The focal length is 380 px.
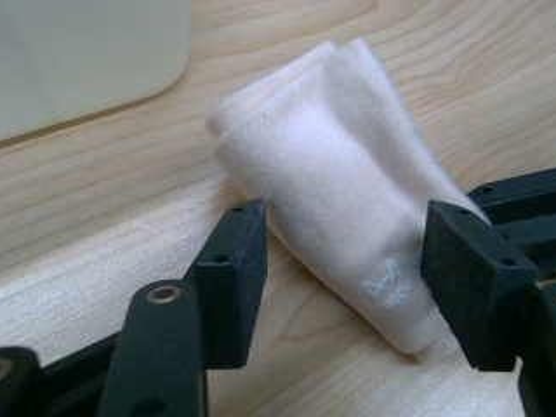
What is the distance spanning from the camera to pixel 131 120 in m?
0.141

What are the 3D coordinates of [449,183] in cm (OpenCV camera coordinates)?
(4.6, -0.7, 9.8)

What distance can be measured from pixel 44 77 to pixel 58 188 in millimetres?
33

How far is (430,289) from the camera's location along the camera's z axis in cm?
8.9

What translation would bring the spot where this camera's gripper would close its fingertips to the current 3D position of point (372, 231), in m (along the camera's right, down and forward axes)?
(0.005, -0.002, -0.018)

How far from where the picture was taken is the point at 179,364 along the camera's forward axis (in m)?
0.052

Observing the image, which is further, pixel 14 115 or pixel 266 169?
pixel 14 115

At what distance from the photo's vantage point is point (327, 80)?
0.313ft

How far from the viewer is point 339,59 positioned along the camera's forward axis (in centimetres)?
9.5

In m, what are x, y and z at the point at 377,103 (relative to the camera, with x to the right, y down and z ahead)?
(0.025, -0.027, 0.094)

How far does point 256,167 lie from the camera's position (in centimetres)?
9.2

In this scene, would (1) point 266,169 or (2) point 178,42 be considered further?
(2) point 178,42

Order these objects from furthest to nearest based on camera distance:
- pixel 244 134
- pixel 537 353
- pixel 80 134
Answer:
pixel 80 134
pixel 244 134
pixel 537 353

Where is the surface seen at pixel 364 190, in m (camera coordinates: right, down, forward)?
(0.022, -0.005, 0.094)

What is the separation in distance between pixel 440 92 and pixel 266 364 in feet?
0.488

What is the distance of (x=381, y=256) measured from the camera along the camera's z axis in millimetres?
94

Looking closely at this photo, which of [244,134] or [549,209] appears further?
[549,209]

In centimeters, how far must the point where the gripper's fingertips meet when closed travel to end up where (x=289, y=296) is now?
2.6

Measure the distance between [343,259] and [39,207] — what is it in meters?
0.094

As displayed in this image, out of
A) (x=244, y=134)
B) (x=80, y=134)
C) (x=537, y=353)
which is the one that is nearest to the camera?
(x=537, y=353)

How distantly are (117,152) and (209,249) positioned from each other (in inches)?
3.06

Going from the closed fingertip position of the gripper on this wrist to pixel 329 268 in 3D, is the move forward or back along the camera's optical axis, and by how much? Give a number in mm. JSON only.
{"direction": "back", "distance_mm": 17}

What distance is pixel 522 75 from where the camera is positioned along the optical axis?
19.8 cm

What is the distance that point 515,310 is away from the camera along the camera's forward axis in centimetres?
6.2

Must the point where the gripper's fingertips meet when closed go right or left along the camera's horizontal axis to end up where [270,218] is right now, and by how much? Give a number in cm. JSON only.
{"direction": "left", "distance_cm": 2.1}

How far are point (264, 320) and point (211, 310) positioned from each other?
0.151 ft

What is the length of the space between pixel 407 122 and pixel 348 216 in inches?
1.15
